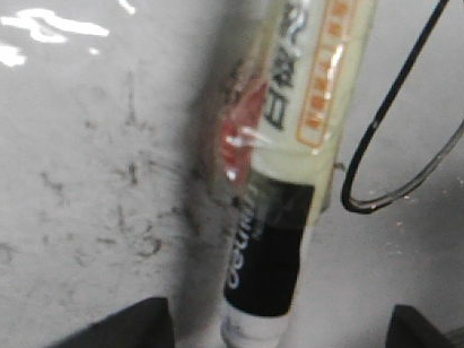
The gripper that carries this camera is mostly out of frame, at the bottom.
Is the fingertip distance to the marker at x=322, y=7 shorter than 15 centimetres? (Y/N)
Y.
